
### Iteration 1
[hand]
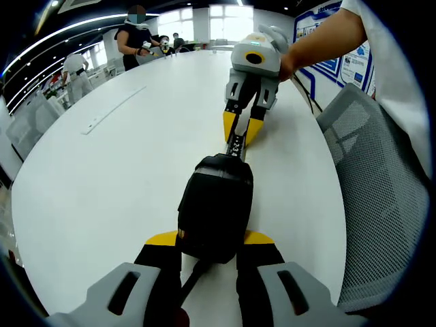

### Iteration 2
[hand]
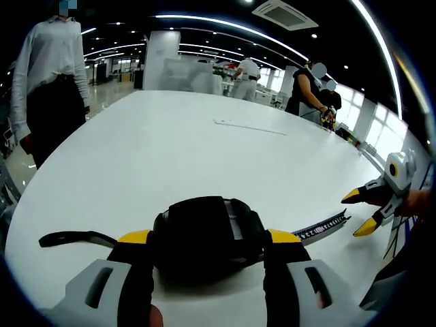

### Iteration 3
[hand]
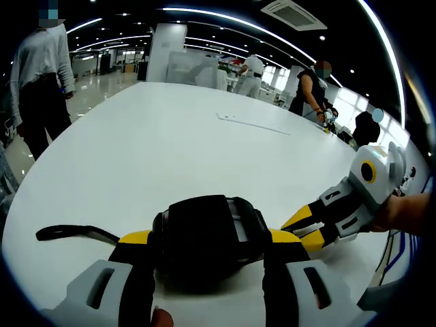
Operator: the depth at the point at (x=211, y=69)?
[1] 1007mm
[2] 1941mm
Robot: 1
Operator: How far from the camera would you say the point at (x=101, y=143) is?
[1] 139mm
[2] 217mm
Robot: 2
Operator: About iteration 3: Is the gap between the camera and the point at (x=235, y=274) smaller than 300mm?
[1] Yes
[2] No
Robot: 1
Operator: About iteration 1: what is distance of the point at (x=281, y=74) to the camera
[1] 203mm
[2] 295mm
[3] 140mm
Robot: 1
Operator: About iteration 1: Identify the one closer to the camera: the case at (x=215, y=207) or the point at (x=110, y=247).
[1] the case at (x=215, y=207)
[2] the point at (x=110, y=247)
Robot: 1
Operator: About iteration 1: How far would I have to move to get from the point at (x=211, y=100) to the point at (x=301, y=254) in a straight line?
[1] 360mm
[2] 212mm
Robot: 1
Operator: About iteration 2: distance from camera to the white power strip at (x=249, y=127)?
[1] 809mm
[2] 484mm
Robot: 2
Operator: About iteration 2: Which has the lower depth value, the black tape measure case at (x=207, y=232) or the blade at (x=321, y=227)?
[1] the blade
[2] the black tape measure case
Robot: 2
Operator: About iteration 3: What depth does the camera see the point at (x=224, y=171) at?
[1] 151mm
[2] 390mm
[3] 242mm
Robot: 3
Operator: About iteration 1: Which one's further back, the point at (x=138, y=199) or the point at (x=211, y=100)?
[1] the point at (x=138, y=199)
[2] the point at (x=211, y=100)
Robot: 2
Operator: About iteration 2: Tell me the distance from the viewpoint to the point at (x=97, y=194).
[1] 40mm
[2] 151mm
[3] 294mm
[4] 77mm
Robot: 2
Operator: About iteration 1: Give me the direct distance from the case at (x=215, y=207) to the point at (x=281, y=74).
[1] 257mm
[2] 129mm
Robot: 1
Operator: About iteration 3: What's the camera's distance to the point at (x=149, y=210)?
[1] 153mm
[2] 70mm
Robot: 1
